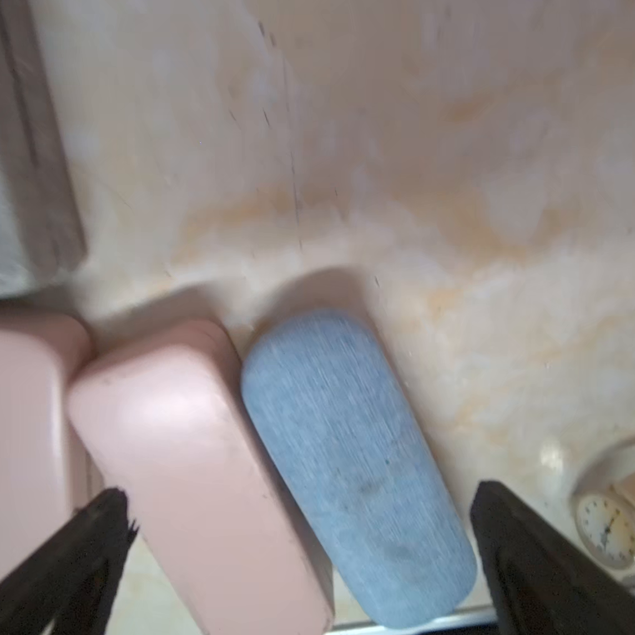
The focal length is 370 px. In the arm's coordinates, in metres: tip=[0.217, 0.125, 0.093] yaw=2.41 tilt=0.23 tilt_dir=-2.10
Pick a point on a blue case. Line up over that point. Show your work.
Blue case: pixel (322, 393)
Spot straight below the gripper: (306, 407)
Offset right in the image ≈ 0.006 m
Offset up in the image ≈ 0.005 m
Image right, in the arm's axes = (cos(yaw), sin(yaw)) = (cos(2.41), sin(2.41)) = (-0.744, 0.668)
Image up, in the arm's axes = (-sin(yaw), cos(yaw)) = (-0.668, -0.744)
Move = offset right · image right + offset up · image up = 0.006 · (-0.744, 0.668) + 0.005 · (-0.668, -0.744) = (-0.008, 0.000) m
Goal = tip + move = (0.217, 0.125) + (-0.008, 0.000) = (0.209, 0.125) m
Distance to move = √((-0.008)² + 0.000²) = 0.008 m
Lined up already (within 0.02 m)? 0.008 < 0.02, so yes
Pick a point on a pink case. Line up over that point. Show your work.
Pink case: pixel (156, 404)
Spot straight below the gripper: (306, 407)
Offset right in the image ≈ -0.062 m
Offset up in the image ≈ -0.002 m
Image right, in the arm's axes = (cos(yaw), sin(yaw)) = (cos(2.41), sin(2.41)) = (-0.744, 0.668)
Image up, in the arm's axes = (-sin(yaw), cos(yaw)) = (-0.668, -0.744)
Move = offset right · image right + offset up · image up = -0.062 · (-0.744, 0.668) + (-0.002) · (-0.668, -0.744) = (0.047, -0.040) m
Goal = tip + move = (0.217, 0.125) + (0.047, -0.040) = (0.264, 0.085) m
Distance to move = √(0.047² + (-0.040)²) = 0.062 m
Lined up already (within 0.02 m)? 0.062 ≥ 0.02, so no
